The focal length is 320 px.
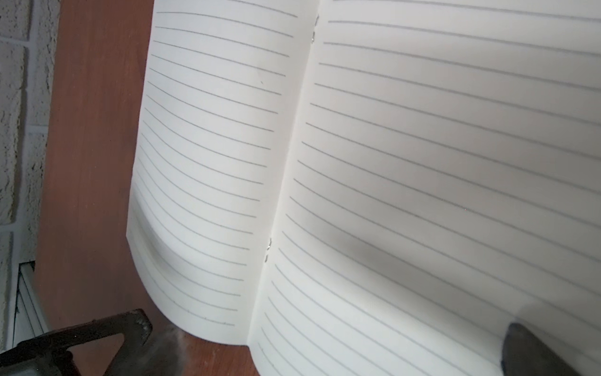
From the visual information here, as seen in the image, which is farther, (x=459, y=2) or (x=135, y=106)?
(x=135, y=106)

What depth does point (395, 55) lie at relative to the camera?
11.1 cm

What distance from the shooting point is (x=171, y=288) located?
212mm

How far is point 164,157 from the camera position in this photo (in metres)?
0.20

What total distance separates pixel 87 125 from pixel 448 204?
0.38m

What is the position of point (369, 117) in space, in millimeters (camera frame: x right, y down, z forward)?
(27, -26, 121)

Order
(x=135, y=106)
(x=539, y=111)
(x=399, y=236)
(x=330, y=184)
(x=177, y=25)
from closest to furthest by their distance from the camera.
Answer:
(x=539, y=111), (x=399, y=236), (x=330, y=184), (x=177, y=25), (x=135, y=106)

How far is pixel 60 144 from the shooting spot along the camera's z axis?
434 mm

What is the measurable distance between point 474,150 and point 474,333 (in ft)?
0.18

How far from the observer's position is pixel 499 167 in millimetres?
91

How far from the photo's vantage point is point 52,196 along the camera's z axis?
18.06 inches

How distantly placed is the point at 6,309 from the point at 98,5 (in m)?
0.49

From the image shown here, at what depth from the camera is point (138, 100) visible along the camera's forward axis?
0.919 ft

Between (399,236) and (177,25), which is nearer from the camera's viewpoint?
(399,236)

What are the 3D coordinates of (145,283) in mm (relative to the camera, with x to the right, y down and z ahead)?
(-104, 60, 244)

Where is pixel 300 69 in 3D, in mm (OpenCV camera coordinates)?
(1, -51, 144)

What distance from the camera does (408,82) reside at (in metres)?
0.11

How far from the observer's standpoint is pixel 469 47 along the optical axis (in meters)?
0.09

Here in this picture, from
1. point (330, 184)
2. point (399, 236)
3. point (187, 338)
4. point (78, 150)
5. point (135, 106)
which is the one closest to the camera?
point (399, 236)

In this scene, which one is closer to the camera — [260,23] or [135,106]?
[260,23]

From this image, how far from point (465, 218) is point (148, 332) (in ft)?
0.74

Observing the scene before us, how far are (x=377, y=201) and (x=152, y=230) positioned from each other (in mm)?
158
